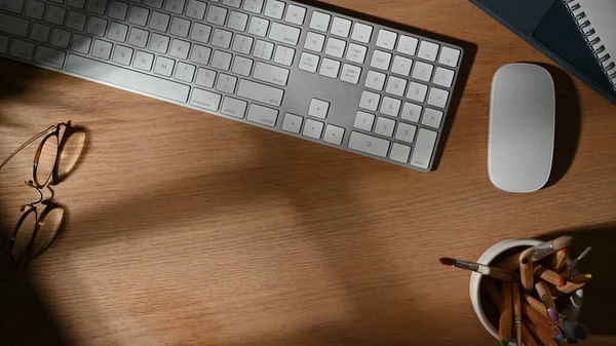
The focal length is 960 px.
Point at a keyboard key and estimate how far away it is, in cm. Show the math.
Position in the image: (127, 78)
Endpoints: (67, 62), (193, 92)
Size in pixels = sqrt((193 - 67)**2 + (92 - 62)**2) = 130 px
Actual size ~ 11.5 cm
Distance = focal length * actual size / size in pixels = 960 * 11.5 / 130 = 84.9 cm
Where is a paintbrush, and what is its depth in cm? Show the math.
Position in the image: (480, 269)
Endpoints: (440, 259), (518, 278)
Size in pixels = sqrt((518 - 440)**2 + (278 - 259)**2) = 80 px
Actual size ~ 6.6 cm
Distance = focal length * actual size / size in pixels = 960 * 6.6 / 80 = 79.2 cm
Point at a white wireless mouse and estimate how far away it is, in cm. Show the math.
Position in the image: (521, 127)
Endpoints: (518, 191), (524, 64)
Size in pixels = sqrt((524 - 518)**2 + (191 - 64)**2) = 127 px
Actual size ~ 11.1 cm
Distance = focal length * actual size / size in pixels = 960 * 11.1 / 127 = 83.9 cm
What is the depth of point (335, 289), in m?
0.855
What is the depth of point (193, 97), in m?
0.842
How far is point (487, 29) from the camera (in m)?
0.849
